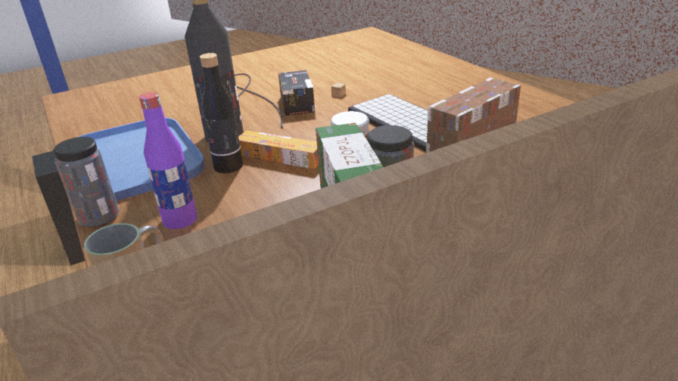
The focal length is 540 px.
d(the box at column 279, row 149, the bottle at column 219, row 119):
136 millimetres
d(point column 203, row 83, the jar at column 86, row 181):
340 millimetres
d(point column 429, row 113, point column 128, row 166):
661 millimetres
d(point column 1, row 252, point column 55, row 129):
1444 millimetres
